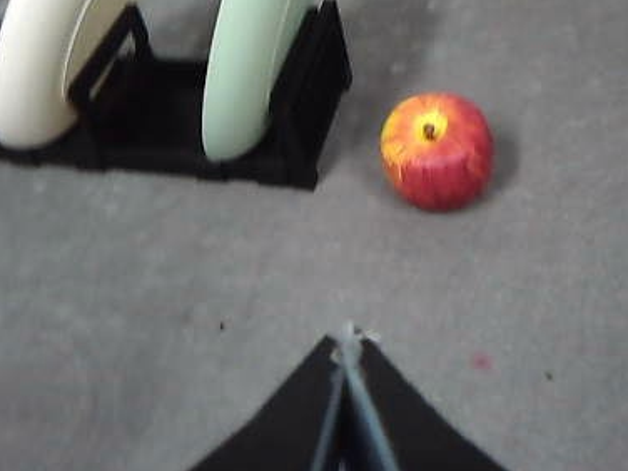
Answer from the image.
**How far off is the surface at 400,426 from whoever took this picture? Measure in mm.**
It's about 96 mm away.

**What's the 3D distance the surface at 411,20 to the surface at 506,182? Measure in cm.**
Around 19.5 cm.

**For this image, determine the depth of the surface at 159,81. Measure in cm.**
Around 61.5 cm.

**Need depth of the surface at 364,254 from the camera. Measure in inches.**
The surface at 364,254 sits about 19.0 in away.

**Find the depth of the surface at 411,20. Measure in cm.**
Estimated at 61.6 cm.

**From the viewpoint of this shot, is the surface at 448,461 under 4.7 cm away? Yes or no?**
no

